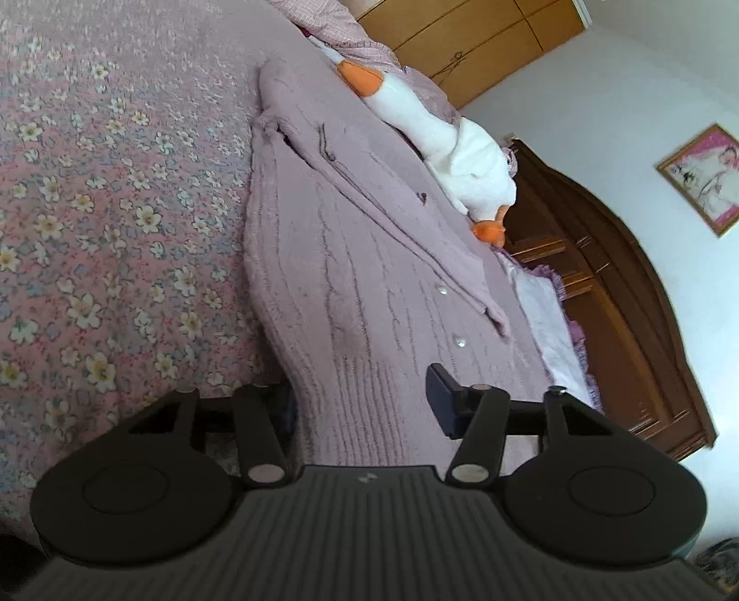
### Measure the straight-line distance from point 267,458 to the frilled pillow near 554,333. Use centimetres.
122.3

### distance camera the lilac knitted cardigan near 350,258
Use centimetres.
23.7

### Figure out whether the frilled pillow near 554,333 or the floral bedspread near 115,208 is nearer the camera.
floral bedspread

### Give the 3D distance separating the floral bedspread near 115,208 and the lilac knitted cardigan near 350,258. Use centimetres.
15.7

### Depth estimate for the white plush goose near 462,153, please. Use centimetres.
100.6

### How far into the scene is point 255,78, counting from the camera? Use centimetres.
30.3

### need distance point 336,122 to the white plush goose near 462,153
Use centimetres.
71.3

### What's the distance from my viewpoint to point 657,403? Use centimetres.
95.2

